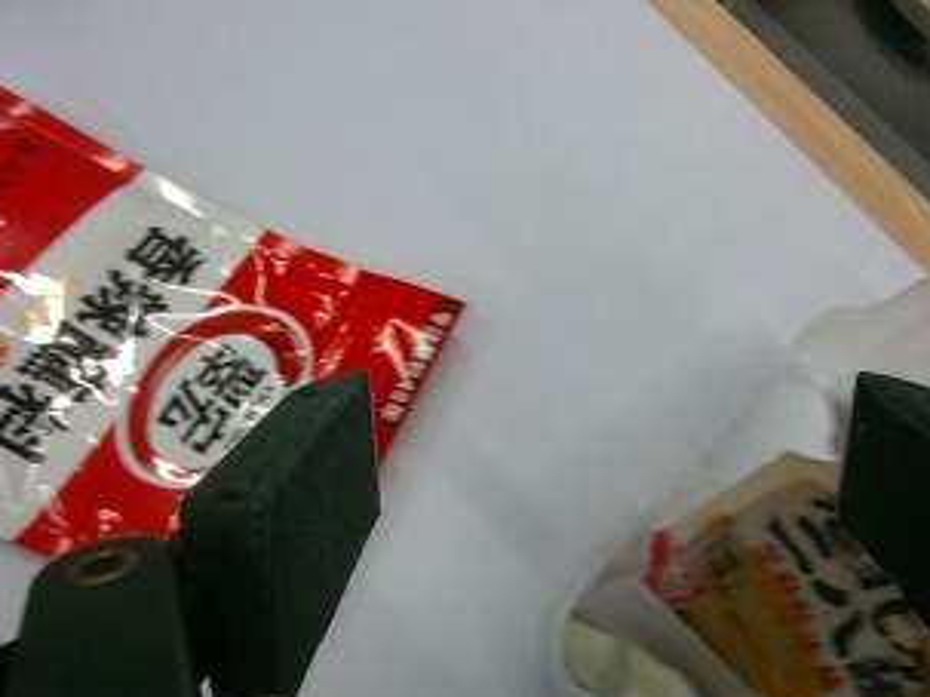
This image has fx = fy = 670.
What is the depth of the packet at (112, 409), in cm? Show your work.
Real size: about 15.7 cm
Opposite edges: (44, 554), (209, 204)
Size in pixels = sqrt((209 - 44)^2 + (554 - 204)^2) = 387 px
Depth = focal length * real size / size in pixels = 670 * 15.7 / 387 = 27.2 cm
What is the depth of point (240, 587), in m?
0.065
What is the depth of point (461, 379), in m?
0.303
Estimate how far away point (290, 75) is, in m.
0.347
